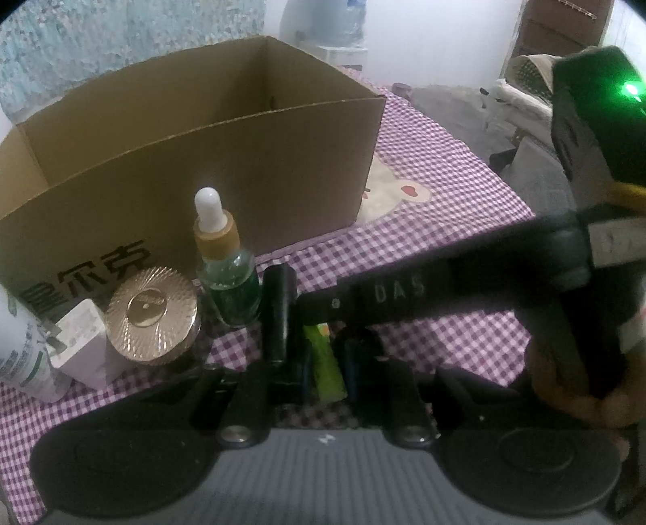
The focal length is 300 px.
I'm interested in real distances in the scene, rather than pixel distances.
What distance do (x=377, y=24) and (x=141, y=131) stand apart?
67.22 inches

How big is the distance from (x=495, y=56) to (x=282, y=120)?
2.918 meters

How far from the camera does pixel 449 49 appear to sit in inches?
63.23

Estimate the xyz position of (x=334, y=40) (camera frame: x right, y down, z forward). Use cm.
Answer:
(4.1, -110.7, 110.4)

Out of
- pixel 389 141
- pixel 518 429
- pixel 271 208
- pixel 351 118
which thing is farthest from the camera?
pixel 389 141

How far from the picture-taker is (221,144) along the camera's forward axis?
0.453 feet

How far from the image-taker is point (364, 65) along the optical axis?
125.8 centimetres

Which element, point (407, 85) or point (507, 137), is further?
point (407, 85)

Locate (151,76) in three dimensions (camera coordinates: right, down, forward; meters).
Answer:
(-0.187, -0.212, 0.229)

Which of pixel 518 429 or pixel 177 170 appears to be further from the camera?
pixel 177 170

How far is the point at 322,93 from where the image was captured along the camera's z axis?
213 millimetres

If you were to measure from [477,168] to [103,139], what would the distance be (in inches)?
18.26

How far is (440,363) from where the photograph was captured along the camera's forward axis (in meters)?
0.191

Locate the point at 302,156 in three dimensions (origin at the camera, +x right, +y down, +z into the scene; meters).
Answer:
(-0.014, -0.071, 0.171)

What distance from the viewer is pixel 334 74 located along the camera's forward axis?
0.619ft

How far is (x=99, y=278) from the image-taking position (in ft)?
0.518

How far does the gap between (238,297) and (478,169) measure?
13.44 inches

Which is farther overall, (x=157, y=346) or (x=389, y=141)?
(x=389, y=141)

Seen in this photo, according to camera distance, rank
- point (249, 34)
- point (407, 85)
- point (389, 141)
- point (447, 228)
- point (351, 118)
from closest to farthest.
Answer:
point (351, 118)
point (447, 228)
point (389, 141)
point (249, 34)
point (407, 85)

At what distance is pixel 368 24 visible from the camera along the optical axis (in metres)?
1.251

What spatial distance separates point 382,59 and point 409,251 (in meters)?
1.841

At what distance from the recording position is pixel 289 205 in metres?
0.199

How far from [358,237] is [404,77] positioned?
2012 millimetres
